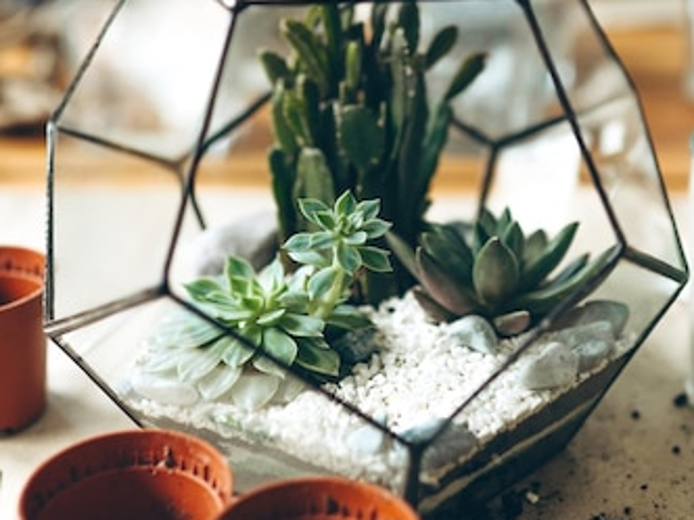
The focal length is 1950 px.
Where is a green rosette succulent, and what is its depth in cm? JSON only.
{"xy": [274, 310], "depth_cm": 58.3}
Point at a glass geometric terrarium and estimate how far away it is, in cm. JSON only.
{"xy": [391, 136], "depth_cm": 62.9}
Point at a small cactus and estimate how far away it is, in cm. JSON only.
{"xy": [371, 84], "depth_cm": 63.2}
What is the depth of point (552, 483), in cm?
61.1
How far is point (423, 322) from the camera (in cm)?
61.5
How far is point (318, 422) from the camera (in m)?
0.57
